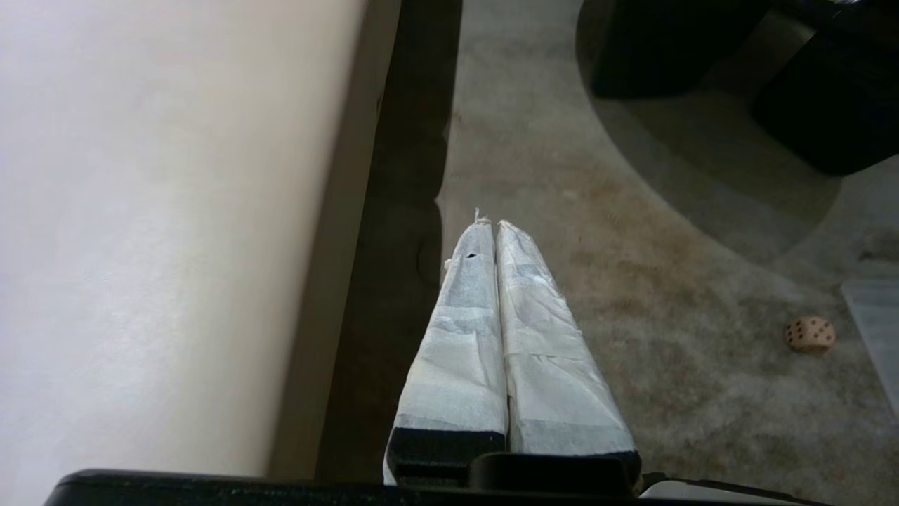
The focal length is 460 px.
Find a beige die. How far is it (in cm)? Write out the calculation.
Pixel: (810, 334)
Endpoints: (810, 315), (810, 353)
Size in the image = 353 - 315 = 38 px
True size ~ 6.2 cm
Depth = focal length * true size / size in the image = 460 * 6.2 / 38 = 75.1 cm
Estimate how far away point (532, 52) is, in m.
1.027
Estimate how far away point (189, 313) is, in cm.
26.1
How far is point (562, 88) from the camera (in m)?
0.987
